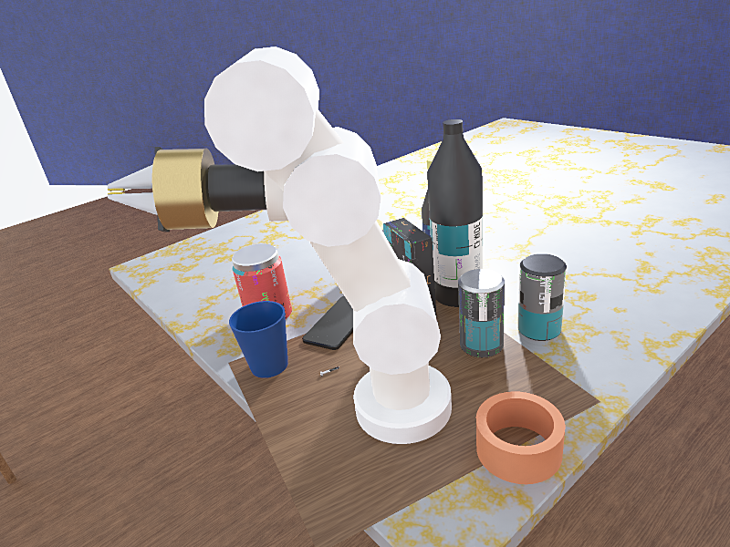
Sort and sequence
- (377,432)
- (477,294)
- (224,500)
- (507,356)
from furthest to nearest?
(224,500)
(507,356)
(477,294)
(377,432)

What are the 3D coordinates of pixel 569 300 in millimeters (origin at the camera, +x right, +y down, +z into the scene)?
(350, 46, 907)

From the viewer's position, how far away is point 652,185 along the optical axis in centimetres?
129.3

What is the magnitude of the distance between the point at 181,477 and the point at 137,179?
1.551 m

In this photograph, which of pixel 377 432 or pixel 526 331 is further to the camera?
pixel 526 331

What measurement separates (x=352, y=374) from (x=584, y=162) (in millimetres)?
1041

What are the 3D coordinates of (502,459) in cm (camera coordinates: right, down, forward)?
(15.4, 20.9, 59.4)

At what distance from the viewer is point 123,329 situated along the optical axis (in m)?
2.711

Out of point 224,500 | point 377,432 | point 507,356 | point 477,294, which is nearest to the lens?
point 377,432

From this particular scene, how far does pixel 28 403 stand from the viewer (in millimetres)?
2274

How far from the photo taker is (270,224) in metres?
1.351

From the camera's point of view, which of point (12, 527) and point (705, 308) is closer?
point (705, 308)

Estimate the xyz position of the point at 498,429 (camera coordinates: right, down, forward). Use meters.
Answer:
(0.170, 0.199, 0.674)

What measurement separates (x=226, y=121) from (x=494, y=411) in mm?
453

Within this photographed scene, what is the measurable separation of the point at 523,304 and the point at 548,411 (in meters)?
0.215

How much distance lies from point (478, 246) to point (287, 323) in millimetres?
358

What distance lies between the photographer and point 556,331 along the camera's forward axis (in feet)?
2.663

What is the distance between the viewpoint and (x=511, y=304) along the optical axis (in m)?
0.915

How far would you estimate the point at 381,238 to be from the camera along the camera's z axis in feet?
1.923

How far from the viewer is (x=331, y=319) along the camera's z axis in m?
0.923

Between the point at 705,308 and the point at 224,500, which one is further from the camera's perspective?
the point at 224,500

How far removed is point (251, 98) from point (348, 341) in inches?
19.33

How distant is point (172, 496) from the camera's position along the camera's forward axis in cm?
175.9
